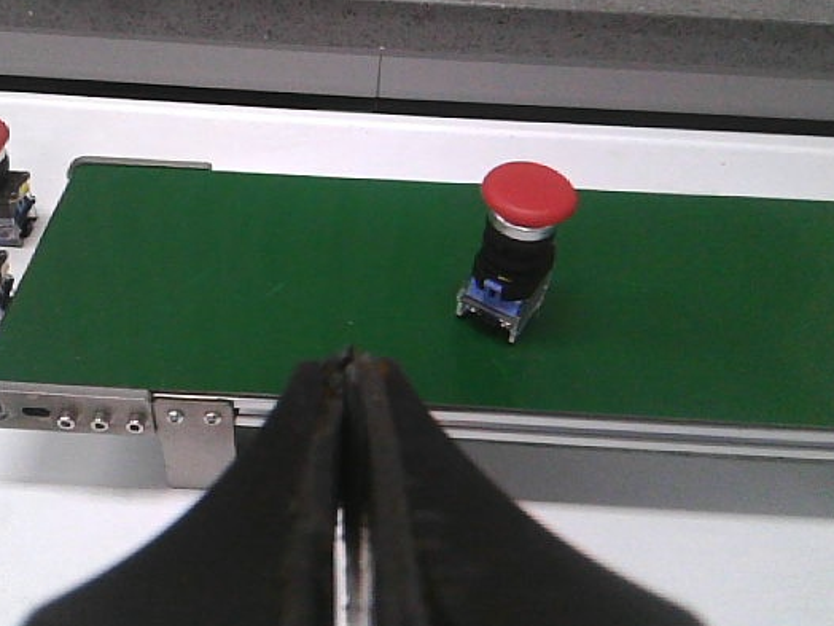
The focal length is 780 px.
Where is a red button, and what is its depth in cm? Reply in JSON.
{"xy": [527, 195], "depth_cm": 32.5}
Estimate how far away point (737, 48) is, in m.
0.551
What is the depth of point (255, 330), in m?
0.353
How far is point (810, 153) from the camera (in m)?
0.582
